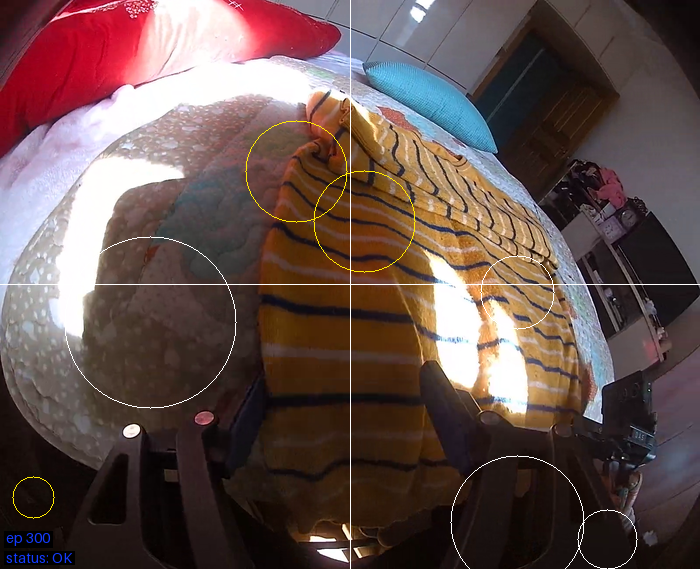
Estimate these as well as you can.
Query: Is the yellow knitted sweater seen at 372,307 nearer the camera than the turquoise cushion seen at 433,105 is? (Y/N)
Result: Y.
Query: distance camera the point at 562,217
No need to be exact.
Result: Looks like 170 centimetres.
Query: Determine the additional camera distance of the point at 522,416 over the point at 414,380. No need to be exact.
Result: Estimated 2 centimetres.
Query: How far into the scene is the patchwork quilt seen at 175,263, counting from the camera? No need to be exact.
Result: The patchwork quilt seen at 175,263 sits about 11 centimetres away.
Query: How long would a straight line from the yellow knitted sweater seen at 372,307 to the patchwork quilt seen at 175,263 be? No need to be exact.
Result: 10 centimetres
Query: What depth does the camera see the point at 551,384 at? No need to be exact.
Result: Roughly 19 centimetres from the viewpoint.
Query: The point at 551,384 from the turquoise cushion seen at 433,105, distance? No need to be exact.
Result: Around 68 centimetres, point to point.
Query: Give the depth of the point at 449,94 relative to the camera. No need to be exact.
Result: 54 centimetres.
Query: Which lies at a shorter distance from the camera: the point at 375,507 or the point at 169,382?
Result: The point at 169,382, it seems.
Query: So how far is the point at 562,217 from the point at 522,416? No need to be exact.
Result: My estimate is 244 centimetres.
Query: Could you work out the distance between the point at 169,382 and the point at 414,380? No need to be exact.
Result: My estimate is 12 centimetres.
